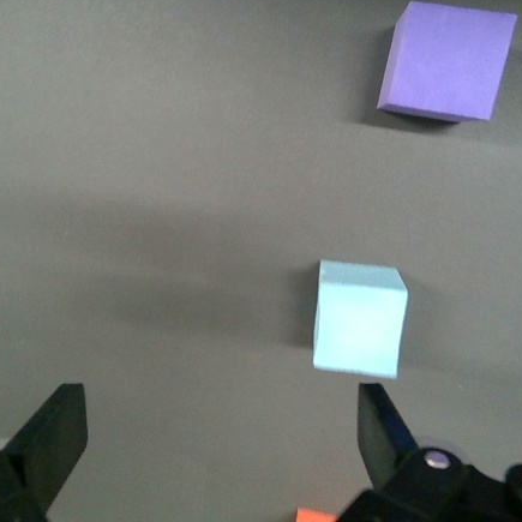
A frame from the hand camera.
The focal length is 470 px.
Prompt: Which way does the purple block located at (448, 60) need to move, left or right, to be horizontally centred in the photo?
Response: left

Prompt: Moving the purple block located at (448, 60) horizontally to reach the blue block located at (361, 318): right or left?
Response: left

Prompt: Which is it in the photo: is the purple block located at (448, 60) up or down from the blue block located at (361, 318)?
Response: up

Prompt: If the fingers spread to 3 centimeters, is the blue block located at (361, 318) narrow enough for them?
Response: nope

